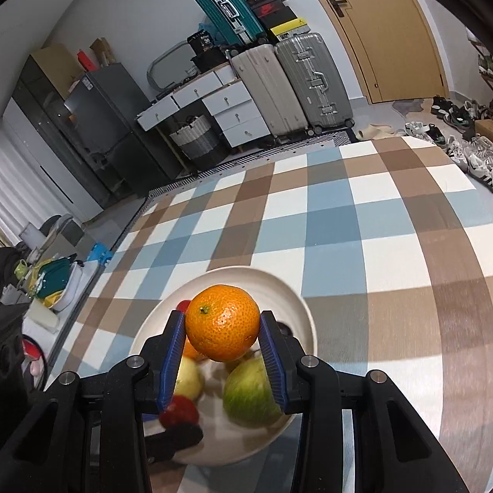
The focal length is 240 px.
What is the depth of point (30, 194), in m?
2.839
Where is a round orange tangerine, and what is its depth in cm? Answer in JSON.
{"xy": [222, 327], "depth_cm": 11.5}
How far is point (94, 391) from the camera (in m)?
0.065
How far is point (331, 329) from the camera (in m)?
0.198
